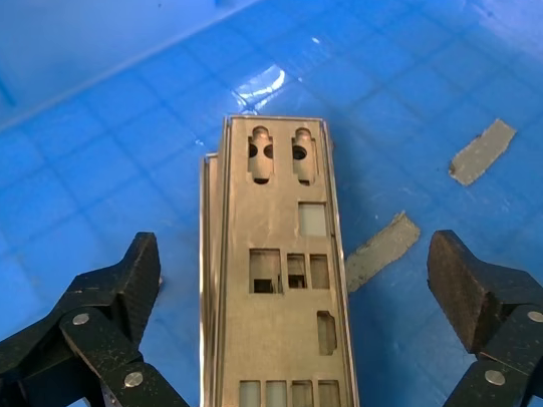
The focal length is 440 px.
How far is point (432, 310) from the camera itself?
0.624 feet

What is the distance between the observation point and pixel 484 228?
0.684ft

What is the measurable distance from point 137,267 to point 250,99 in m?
0.139

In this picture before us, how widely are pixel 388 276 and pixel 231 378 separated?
89 millimetres

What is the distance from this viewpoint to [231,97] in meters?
0.246

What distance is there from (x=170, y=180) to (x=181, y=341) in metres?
0.081

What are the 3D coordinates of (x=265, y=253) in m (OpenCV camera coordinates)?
(-0.003, 0.020, 0.173)

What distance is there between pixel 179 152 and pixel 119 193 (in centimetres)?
3.7

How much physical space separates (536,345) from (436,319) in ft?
0.310

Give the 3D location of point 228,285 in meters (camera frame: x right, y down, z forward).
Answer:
(-0.016, 0.031, 0.163)

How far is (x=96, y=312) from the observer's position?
0.108 meters

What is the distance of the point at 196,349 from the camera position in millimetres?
180

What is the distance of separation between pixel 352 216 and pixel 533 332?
0.115 m

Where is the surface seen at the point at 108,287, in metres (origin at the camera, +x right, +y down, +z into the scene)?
(-0.046, 0.024, 0.122)

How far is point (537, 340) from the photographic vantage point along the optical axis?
0.098 m

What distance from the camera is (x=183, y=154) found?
0.227 m

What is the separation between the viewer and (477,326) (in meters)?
0.126

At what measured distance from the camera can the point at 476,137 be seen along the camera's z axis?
0.768ft
